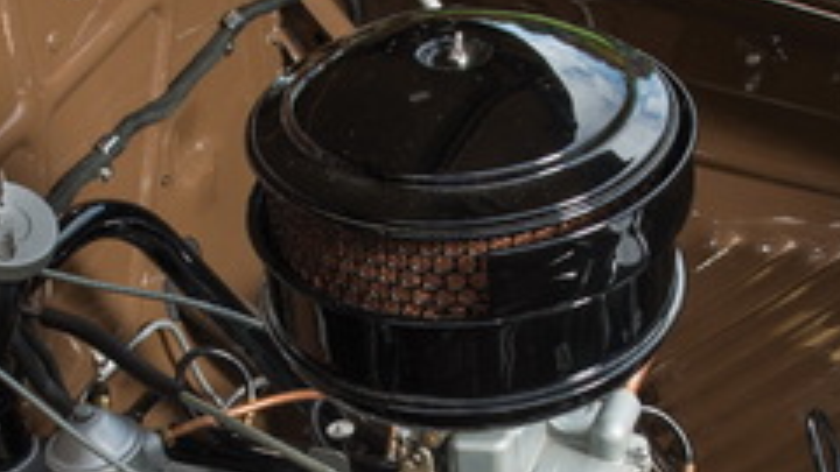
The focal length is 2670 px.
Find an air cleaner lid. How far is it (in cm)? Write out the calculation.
Position in the image: (470, 124)
Opposite edges: (250, 138), (684, 113)
Span in the image = √((684 − 250)² + (138 − 113)²) = 435 px
Physical span ≈ 17.2 cm
Depth = focal length × physical span / span in the image = 2670 × 17.2 / 435 = 105.6 cm
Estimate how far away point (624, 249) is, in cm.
105.0
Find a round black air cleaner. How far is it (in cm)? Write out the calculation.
Position in the image: (470, 215)
Opposite edges: (260, 253), (691, 176)
Span in the image = √((691 − 260)² + (253 − 176)²) = 438 px
Physical span ≈ 17.3 cm
Depth = focal length × physical span / span in the image = 2670 × 17.3 / 438 = 105.5 cm
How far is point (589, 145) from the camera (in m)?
1.043
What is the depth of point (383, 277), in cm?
105.3
